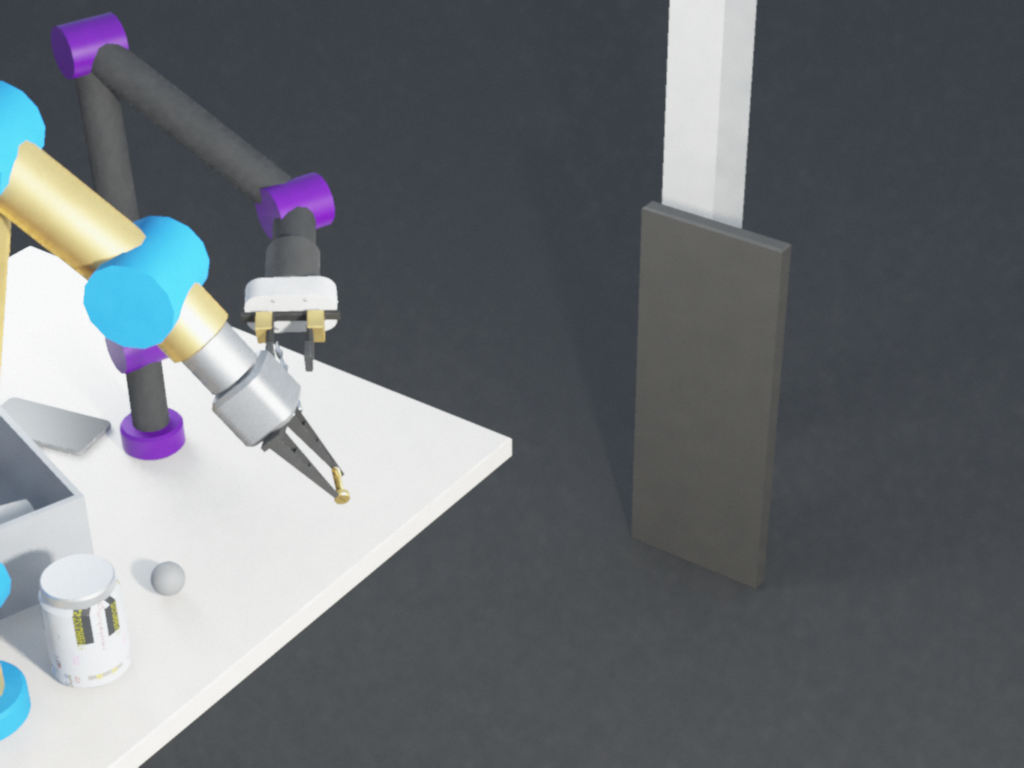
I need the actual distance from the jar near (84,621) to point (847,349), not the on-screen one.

2.53 meters

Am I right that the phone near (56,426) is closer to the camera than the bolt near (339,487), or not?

no

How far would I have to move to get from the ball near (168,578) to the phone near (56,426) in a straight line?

0.40 meters

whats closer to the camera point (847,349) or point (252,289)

point (252,289)

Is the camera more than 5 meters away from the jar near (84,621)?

no

